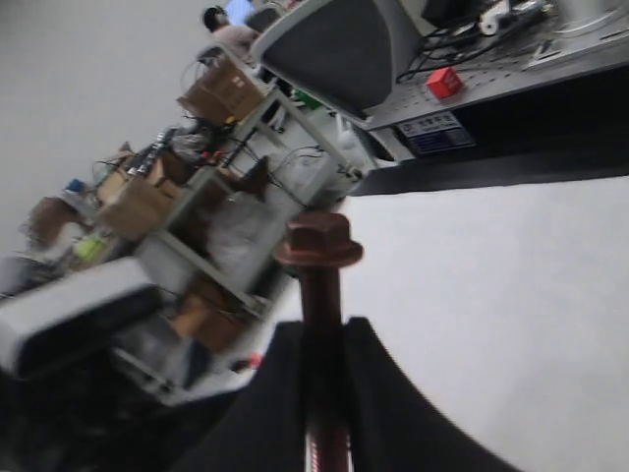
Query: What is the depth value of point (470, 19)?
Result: 59.6cm.
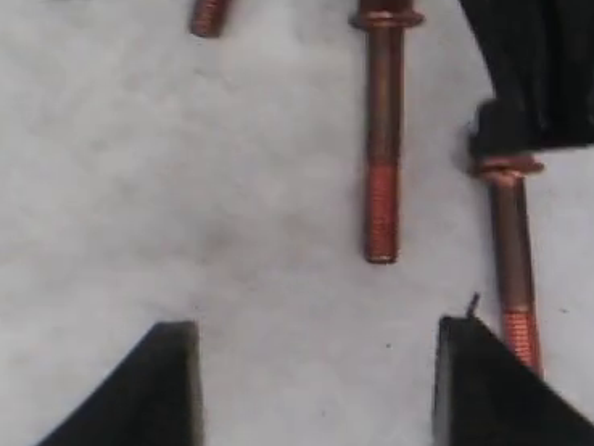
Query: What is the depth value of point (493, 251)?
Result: 22.4cm.
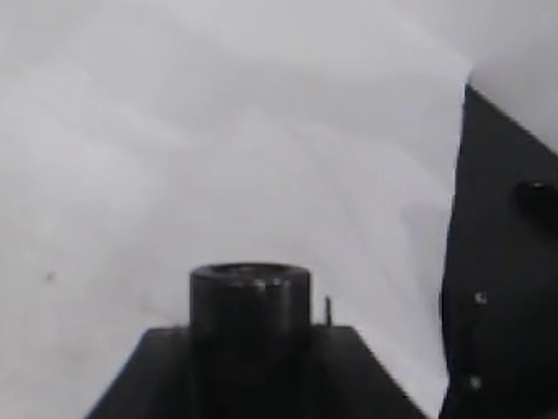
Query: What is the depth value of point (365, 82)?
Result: 58.6cm.
